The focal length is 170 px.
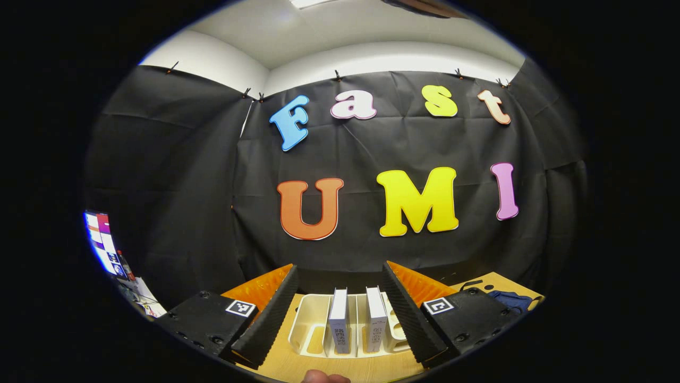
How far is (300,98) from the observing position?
75.7 centimetres

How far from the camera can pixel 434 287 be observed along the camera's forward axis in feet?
0.290

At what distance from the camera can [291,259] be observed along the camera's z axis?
2.174 feet

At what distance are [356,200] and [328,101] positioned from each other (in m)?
0.567

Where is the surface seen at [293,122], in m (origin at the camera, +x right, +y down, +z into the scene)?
(-0.227, -0.396, 0.743)

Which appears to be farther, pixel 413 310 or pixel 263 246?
pixel 263 246

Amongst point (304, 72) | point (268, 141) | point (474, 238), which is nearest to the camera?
point (474, 238)

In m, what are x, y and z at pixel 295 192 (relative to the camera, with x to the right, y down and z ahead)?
(-0.185, -0.003, 0.687)

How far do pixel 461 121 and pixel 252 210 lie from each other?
1061 mm

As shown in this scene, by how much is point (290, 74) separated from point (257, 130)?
87.8 centimetres

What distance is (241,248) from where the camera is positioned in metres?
0.673

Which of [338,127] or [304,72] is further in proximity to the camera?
[304,72]

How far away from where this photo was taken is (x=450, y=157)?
55.9cm

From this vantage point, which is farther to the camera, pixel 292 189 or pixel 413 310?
pixel 292 189

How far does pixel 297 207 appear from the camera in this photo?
2.221ft

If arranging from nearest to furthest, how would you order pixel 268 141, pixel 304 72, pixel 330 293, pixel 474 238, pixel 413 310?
pixel 413 310, pixel 474 238, pixel 330 293, pixel 268 141, pixel 304 72

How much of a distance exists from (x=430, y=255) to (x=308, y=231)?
1.671ft

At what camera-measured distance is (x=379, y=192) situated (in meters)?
0.615

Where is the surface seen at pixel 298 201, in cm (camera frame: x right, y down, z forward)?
(-16.7, 4.0, 67.9)

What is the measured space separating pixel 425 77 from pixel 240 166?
3.577ft

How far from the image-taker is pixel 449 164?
1.830ft

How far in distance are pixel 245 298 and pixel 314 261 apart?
0.609m

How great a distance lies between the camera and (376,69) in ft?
2.368
